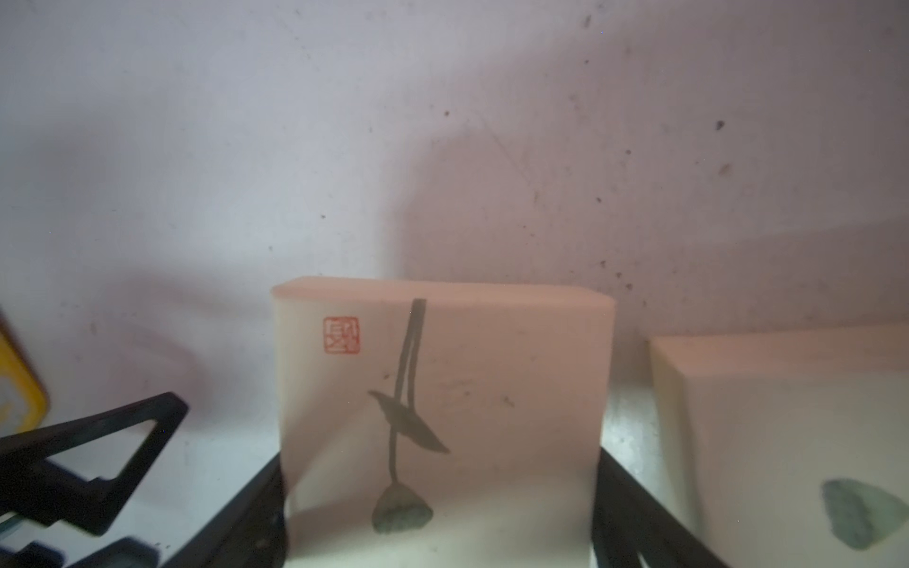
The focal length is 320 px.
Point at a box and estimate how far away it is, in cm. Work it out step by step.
Position in the image: (467, 375)
Edges: (280, 422), (601, 422)
Size in pixels = 601 - 280 = 321 px
Physical size: about 8.7 cm
Depth = focal length * physical size / size in pixels = 320 * 8.7 / 321 = 8.7 cm
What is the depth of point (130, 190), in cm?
18.7
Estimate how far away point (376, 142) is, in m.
0.135
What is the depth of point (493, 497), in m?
0.089
